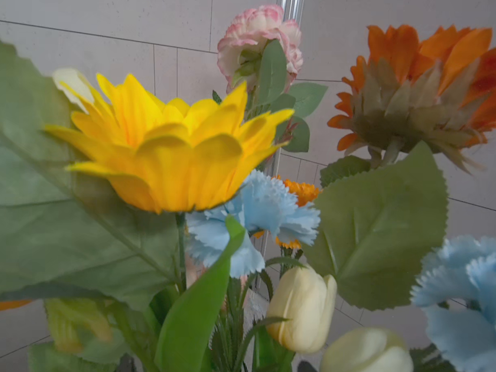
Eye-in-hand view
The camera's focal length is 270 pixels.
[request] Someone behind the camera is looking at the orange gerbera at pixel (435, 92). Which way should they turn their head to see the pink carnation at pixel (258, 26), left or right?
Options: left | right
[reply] left
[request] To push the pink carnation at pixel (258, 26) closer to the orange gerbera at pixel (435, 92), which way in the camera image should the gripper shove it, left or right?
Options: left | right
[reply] right
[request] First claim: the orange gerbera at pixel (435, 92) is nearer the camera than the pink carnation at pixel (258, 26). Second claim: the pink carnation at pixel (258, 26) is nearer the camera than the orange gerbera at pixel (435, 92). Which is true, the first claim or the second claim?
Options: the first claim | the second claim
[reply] the first claim
